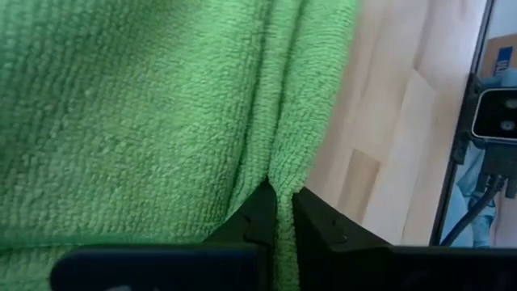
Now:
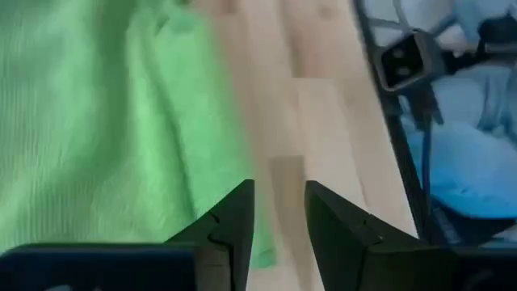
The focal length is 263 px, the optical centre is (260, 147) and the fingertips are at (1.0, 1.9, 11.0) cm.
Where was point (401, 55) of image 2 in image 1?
[516, 107]
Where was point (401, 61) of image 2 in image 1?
[511, 114]
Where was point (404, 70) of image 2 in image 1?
[507, 124]
